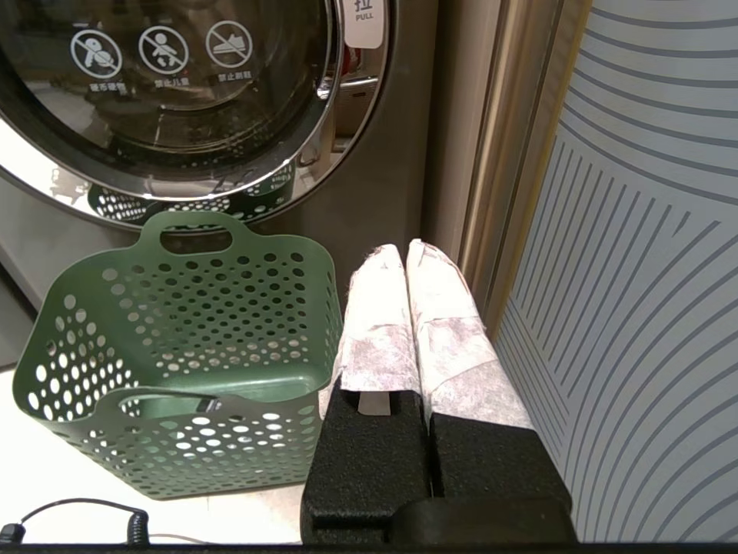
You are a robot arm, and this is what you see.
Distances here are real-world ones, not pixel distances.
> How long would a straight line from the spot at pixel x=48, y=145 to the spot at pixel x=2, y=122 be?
2.0in
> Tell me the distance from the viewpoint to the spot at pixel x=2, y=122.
22.4in
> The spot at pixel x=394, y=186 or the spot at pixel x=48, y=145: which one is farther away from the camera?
the spot at pixel x=394, y=186
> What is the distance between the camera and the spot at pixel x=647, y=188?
10.5in
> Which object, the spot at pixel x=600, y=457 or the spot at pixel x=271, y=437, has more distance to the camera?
the spot at pixel x=271, y=437
